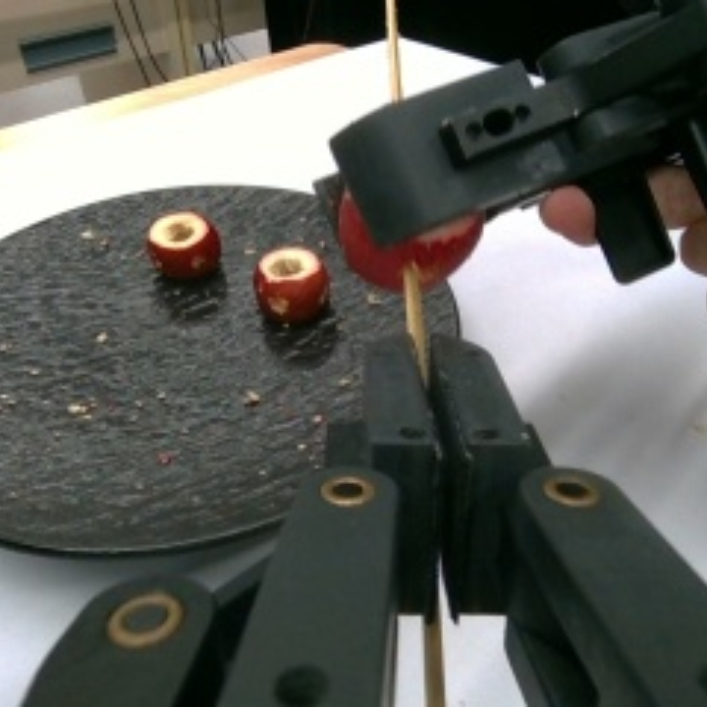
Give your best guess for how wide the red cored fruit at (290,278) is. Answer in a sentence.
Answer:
For the red cored fruit at (290,278), the width is 0.03 metres.
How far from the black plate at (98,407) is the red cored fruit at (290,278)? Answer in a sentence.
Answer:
As the crow flies, the red cored fruit at (290,278) to the black plate at (98,407) is 0.09 metres.
